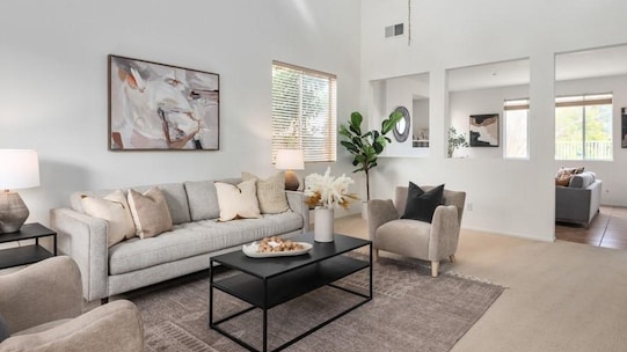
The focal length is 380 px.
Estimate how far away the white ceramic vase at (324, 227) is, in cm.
302.1
